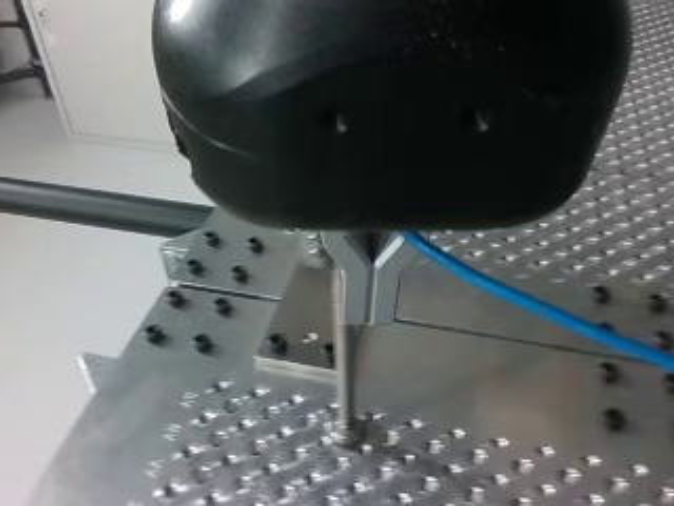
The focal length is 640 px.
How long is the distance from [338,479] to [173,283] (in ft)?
0.55

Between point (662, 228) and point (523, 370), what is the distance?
16.8 centimetres

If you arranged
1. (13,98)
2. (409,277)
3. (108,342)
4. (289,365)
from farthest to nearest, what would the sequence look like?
(13,98), (108,342), (409,277), (289,365)

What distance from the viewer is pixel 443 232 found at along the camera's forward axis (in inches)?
16.89

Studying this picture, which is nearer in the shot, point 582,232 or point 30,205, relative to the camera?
point 582,232

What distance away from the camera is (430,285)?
38.9 cm

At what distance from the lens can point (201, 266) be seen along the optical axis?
40.1cm

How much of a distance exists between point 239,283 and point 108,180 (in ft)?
4.99

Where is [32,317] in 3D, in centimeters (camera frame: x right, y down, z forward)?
(-66.4, 14.0, 138.0)

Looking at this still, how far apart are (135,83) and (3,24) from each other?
557 mm

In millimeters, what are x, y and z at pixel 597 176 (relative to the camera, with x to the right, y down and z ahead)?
(191, -56, 481)

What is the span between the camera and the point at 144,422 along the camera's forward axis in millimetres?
312

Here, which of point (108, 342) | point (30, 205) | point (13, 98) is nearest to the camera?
point (30, 205)

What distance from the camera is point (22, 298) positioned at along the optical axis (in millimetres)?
1421

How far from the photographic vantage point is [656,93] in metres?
0.58

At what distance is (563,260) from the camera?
0.41 m

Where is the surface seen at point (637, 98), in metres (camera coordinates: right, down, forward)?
(0.263, -0.136, 0.577)

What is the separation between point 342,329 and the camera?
25.9cm

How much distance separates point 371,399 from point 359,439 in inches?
0.97

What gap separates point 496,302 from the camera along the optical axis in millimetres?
377

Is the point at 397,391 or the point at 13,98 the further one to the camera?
the point at 13,98

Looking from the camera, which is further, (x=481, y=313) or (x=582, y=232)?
(x=582, y=232)

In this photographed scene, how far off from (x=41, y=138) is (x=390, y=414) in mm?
1944
